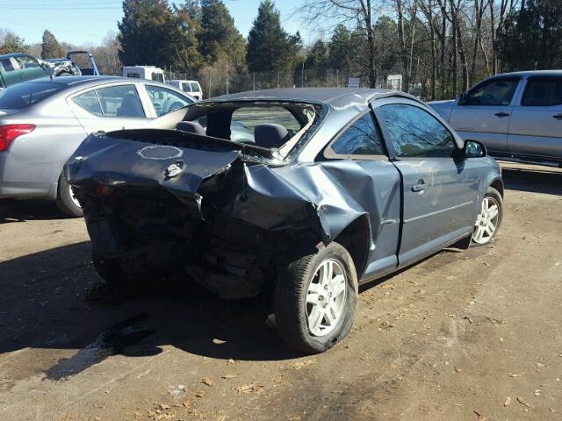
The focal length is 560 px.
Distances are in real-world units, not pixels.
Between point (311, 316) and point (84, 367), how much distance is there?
141cm

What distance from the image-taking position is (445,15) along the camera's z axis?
71.7 ft

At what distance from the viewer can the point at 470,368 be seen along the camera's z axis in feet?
11.2

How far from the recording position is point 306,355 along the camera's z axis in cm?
355

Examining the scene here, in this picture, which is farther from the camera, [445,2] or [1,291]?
[445,2]

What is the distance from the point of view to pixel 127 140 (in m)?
3.73

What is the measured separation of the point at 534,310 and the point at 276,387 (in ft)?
7.57

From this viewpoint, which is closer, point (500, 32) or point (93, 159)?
point (93, 159)

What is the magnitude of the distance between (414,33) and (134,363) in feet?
91.8

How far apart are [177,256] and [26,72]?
16.0 m

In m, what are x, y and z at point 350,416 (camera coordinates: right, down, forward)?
(0.37, 1.08, 2.93)

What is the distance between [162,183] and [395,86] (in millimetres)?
16126

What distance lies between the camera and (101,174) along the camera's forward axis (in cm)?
351

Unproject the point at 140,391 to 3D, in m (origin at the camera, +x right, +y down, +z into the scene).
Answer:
(-0.78, 1.01, 3.12)

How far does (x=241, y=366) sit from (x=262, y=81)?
4222cm

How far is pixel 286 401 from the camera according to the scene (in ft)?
10.0

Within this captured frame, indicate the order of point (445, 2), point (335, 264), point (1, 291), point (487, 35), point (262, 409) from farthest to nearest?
point (487, 35) > point (445, 2) > point (1, 291) > point (335, 264) > point (262, 409)

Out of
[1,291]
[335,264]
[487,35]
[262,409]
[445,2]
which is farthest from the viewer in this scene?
[487,35]

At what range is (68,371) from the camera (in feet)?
11.0

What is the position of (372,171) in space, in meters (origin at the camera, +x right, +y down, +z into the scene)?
(0.64, -0.27, 3.90)

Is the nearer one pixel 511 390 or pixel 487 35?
pixel 511 390

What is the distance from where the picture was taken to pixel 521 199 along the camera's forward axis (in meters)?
8.67

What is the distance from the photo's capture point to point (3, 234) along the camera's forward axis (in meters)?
6.33
